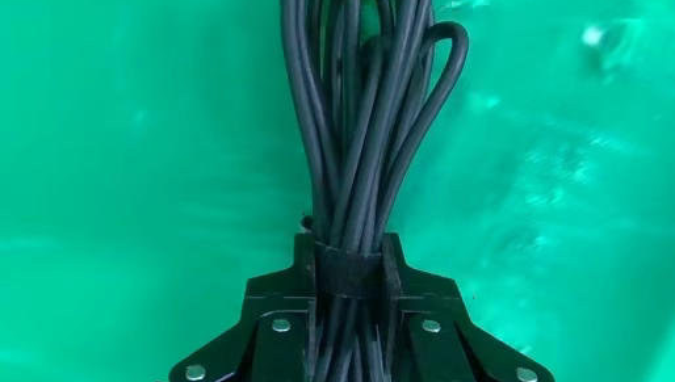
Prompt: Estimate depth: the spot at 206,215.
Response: 175 mm

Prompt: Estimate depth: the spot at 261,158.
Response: 173 mm

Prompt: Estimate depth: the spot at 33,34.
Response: 171 mm

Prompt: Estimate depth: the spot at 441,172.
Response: 173 mm

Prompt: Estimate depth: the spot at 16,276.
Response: 178 mm

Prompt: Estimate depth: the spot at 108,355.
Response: 180 mm

